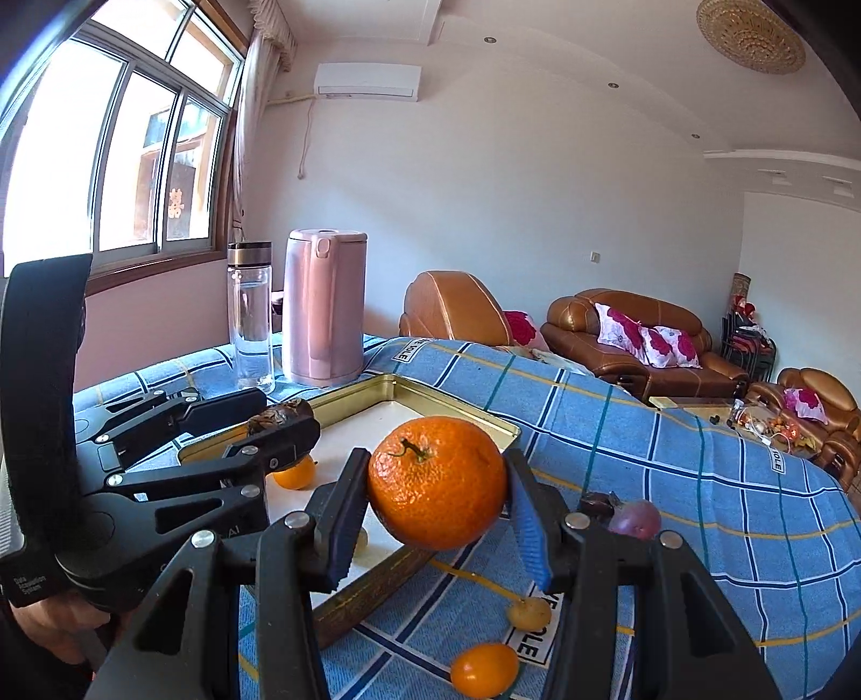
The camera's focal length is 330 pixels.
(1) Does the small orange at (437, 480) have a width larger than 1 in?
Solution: Yes.
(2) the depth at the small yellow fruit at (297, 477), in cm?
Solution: 26.0 cm.
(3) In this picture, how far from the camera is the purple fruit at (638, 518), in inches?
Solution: 8.6 in.
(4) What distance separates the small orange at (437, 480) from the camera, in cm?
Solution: 9.1 cm.
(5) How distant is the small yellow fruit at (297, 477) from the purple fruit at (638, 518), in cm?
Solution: 29.5 cm.
